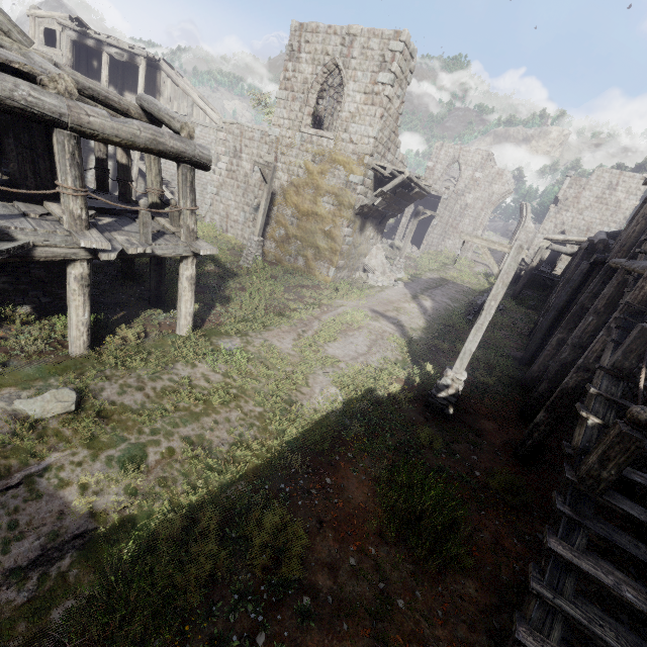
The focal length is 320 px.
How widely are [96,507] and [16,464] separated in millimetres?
1458

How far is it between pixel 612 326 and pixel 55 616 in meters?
9.40

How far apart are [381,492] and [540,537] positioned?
2.97 metres

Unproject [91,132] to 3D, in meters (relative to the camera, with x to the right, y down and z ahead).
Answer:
(-4.46, -3.66, 6.21)

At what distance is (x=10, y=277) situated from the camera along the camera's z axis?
7.70m

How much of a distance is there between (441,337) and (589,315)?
621 cm

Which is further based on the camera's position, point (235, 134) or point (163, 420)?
point (235, 134)

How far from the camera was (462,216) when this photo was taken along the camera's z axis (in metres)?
35.1

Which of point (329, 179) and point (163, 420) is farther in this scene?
point (329, 179)

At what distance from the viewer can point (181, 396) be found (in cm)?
662

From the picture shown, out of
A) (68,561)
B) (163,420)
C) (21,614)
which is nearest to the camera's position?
(21,614)

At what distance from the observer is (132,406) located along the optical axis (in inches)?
243

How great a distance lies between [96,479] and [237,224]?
19.0 meters

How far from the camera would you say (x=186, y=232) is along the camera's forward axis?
325 inches

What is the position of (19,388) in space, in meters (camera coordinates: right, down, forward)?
(-5.48, 1.18, 5.84)

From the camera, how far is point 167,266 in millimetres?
14375

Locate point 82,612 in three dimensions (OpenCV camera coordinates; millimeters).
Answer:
(-2604, 3117, 3494)

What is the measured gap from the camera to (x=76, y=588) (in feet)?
11.8

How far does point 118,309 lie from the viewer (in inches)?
388

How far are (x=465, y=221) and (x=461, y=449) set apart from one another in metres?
33.1

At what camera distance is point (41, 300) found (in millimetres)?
8234

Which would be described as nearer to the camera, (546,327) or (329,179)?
(546,327)

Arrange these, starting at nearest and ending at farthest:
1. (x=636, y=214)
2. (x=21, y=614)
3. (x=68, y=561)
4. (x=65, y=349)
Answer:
1. (x=21, y=614)
2. (x=68, y=561)
3. (x=65, y=349)
4. (x=636, y=214)
